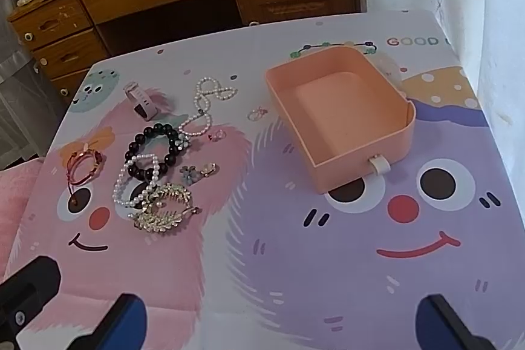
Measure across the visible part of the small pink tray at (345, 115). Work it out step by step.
Actual size ~ 13.3 cm
Edges: (294, 136), (394, 88)
Size in the image = sqrt((394 - 294)**2 + (136 - 88)**2) = 111 px
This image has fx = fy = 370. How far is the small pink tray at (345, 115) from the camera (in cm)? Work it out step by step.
Distance from the camera = focal length * actual size / size in the image = 370 * 13.3 / 111 = 44.3 cm
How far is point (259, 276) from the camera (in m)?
0.356
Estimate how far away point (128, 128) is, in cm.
51.8
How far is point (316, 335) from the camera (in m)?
0.315
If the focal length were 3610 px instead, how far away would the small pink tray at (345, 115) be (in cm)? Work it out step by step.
Distance from the camera = focal length * actual size / size in the image = 3610 * 13.3 / 111 = 432.5 cm
